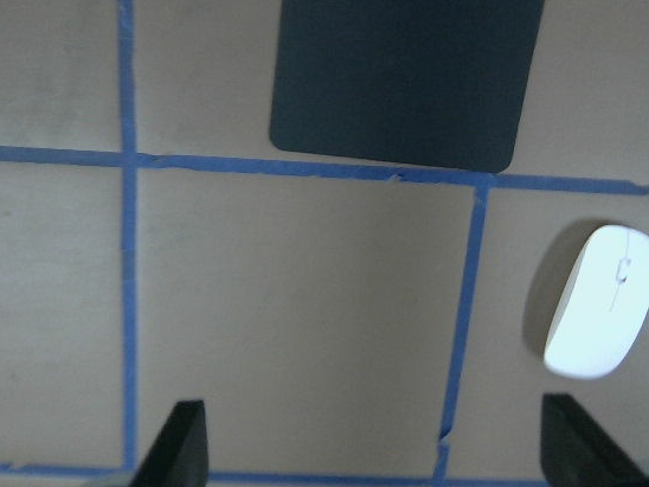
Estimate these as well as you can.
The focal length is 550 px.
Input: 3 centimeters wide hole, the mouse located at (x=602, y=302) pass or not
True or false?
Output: False
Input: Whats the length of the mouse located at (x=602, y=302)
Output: Approx. 11.6 centimeters
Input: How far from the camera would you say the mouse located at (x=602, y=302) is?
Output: Approx. 37.3 centimeters
